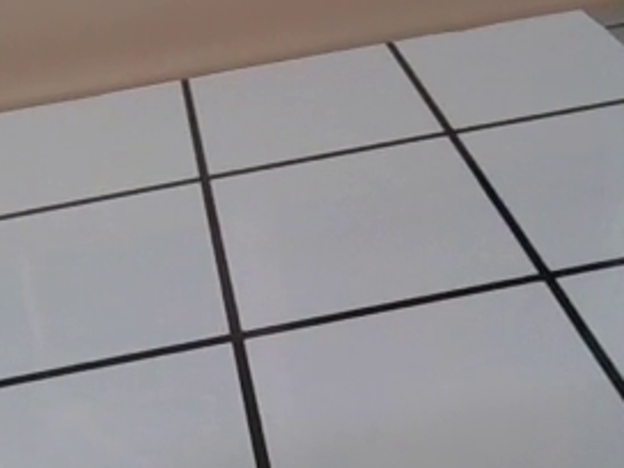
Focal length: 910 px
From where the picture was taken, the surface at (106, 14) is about 45.5 cm away.
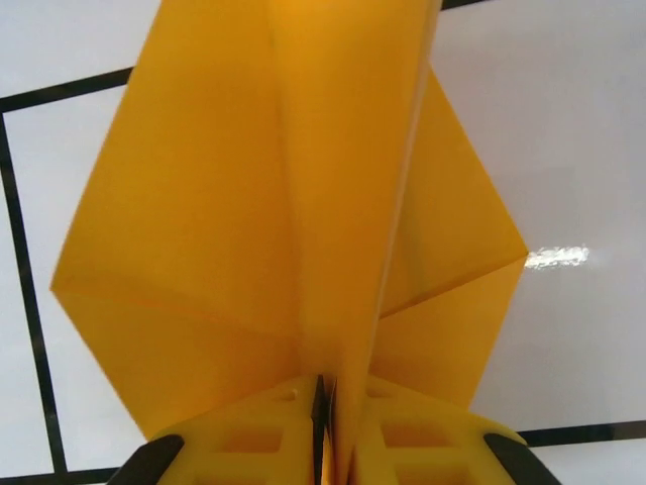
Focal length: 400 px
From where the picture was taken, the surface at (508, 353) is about 9.0 cm away.
